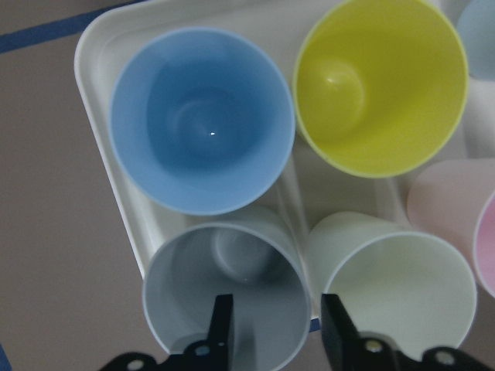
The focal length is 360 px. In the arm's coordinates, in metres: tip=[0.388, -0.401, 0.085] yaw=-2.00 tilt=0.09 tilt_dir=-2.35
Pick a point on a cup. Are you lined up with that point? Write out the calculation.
Cup: at (202, 114)
Where the gripper would land: (258, 254)
Error right in the picture ≈ -0.034 m
Error up in the picture ≈ 0.093 m
Picture right, in the arm's axes = (cos(yaw), sin(yaw)) = (cos(-2.00), sin(-2.00)) = (-0.416, -0.909)
Picture up, in the arm's axes = (-sin(yaw), cos(yaw)) = (0.909, -0.416)
Move = error right × picture right + error up × picture up = -0.034 × (-0.416, -0.909) + 0.093 × (0.909, -0.416) = (0.099, -0.008) m
Target = tip + move = (0.388, -0.401) + (0.099, -0.008) = (0.487, -0.409) m
Length of the move = √(0.099² + (-0.008)²) = 0.099 m
Lined up (within 0.02 m)? 0.099 ≥ 0.02, so no
